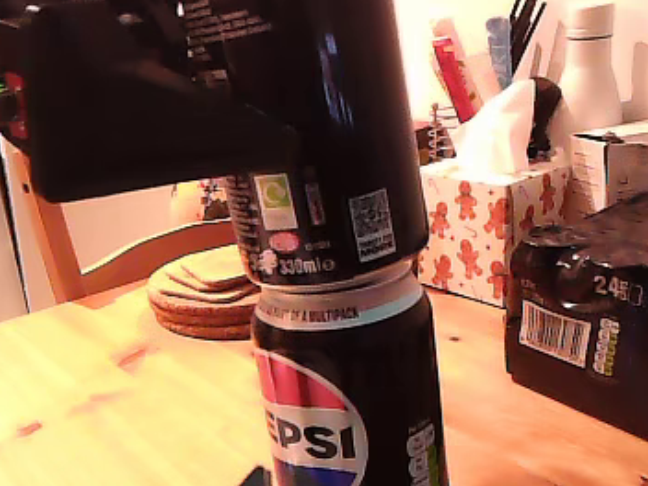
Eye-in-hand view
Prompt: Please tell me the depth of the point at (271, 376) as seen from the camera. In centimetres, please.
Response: About 28.3 cm

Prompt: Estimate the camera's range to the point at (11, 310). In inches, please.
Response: About 80.9 in

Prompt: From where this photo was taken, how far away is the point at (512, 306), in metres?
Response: About 0.659 m

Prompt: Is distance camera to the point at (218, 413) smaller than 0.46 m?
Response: No

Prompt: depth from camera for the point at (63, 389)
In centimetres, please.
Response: About 71.8 cm

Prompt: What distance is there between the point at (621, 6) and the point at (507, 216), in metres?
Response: About 0.227 m

